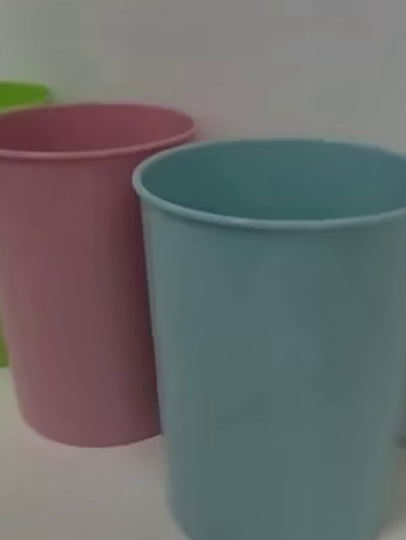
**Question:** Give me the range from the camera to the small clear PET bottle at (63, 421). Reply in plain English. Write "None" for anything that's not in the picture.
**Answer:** None

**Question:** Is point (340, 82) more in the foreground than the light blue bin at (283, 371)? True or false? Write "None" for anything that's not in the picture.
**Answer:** False

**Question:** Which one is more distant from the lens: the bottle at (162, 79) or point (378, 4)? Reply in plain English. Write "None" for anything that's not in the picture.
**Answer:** None

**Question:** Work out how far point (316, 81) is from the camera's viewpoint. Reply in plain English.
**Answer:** Along the camera's viewing axis, point (316, 81) is 0.467 m out.

